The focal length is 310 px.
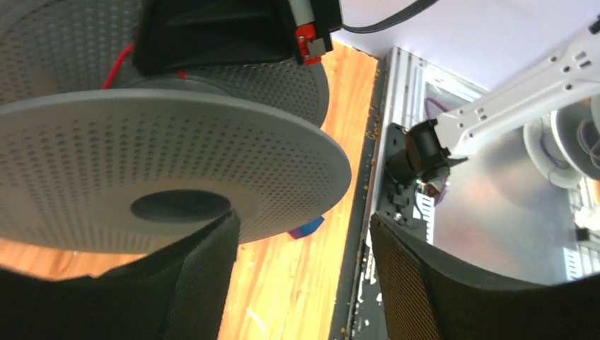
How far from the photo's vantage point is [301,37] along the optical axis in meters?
0.119

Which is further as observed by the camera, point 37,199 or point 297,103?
point 297,103

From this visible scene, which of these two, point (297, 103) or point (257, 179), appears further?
point (297, 103)

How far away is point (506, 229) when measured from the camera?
621 mm

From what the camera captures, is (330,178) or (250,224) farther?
(250,224)

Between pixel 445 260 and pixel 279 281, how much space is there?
0.391 meters

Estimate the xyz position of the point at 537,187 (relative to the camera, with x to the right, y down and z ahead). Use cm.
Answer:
(53.3, 3.3, 69.4)

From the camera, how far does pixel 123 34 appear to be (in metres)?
0.138

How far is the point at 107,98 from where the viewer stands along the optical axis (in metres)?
0.089

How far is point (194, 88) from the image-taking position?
16.5cm

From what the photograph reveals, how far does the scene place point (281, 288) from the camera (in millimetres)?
441

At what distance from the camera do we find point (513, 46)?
2.081 ft

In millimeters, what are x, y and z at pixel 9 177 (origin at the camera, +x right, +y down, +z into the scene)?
(-112, 2, 114)

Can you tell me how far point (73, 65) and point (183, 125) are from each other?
90 millimetres

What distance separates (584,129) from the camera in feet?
2.232

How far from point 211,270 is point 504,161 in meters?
0.764

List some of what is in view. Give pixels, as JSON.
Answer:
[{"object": "thin red cable", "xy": [117, 67]}]

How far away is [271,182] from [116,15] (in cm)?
10.1
